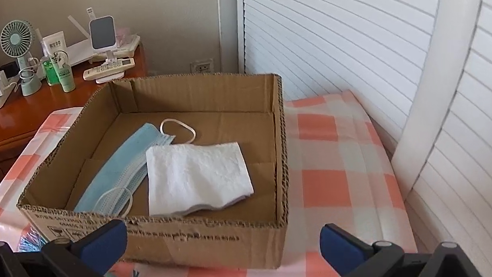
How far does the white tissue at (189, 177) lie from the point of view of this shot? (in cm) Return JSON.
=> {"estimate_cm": 32.2}
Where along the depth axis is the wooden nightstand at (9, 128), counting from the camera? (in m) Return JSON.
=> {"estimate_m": 0.576}
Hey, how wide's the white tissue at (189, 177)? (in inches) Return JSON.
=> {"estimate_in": 4.3}
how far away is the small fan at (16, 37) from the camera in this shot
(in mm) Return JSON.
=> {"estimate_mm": 602}
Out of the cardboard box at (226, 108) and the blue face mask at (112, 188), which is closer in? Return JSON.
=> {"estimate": "blue face mask"}
